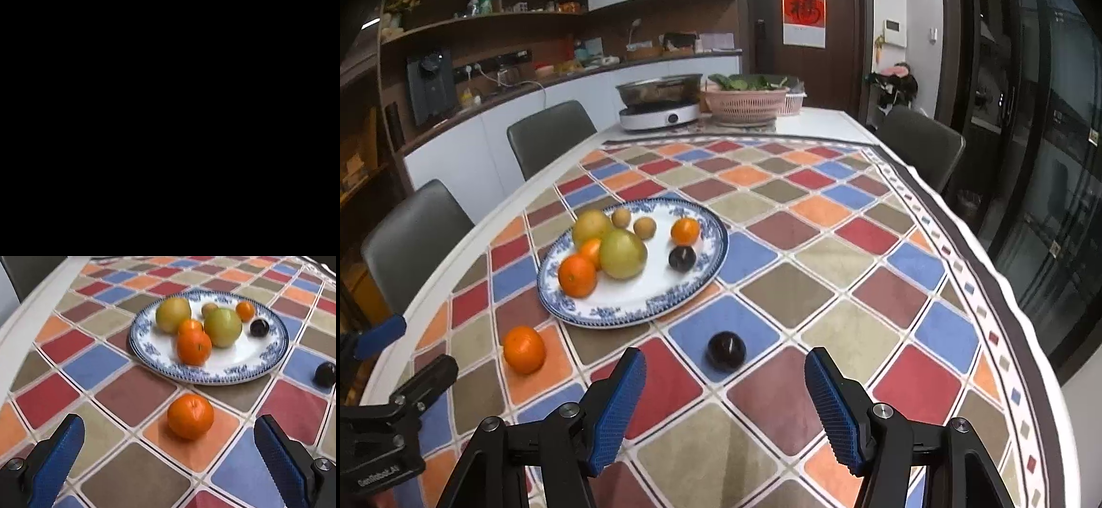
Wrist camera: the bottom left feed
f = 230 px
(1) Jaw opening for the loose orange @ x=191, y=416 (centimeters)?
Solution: 4
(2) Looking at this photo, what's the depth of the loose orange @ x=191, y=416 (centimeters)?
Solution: 18
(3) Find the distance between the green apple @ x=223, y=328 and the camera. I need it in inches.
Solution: 10
